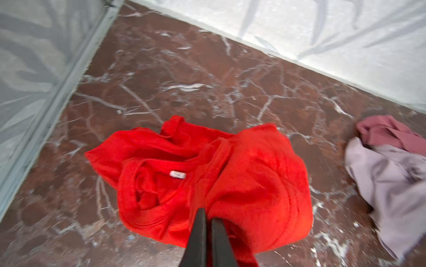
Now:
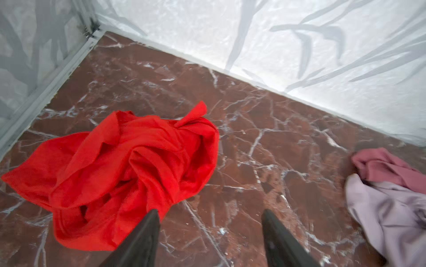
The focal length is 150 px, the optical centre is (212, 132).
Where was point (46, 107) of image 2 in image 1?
[85, 73]
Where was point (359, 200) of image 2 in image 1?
[357, 160]
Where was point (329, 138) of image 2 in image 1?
[336, 105]
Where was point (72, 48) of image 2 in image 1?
[95, 19]
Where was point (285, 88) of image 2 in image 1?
[297, 56]
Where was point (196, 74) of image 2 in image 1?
[210, 42]
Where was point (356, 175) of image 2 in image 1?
[357, 138]
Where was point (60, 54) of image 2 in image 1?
[86, 25]
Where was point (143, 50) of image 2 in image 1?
[159, 18]
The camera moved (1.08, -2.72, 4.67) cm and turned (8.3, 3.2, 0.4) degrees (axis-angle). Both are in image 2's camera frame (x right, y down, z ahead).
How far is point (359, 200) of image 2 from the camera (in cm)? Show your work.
In image 1: (357, 160)
Lens distortion: small, but non-square pixels can throw off triangulation
Depth ≈ 35.0 cm
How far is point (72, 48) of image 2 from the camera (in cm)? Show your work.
In image 1: (95, 19)
Lens distortion: small, but non-square pixels can throw off triangulation
Depth ≈ 39.1 cm
